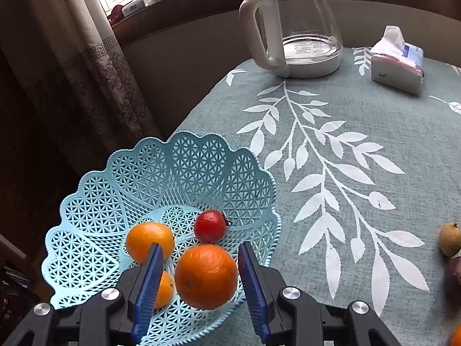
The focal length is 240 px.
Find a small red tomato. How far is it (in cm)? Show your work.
Pixel: (210, 225)
Edge pixels: (194, 226), (226, 226)
Size in the image = 226 - 194 = 32 px
Actual size ~ 2.9 cm
Distance = focal length * actual size / size in the image = 240 * 2.9 / 32 = 21.8 cm
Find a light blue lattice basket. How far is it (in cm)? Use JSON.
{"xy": [174, 180], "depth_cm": 26.2}
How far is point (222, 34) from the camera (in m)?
0.615
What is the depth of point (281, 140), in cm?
26.9
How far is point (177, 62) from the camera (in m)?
0.777
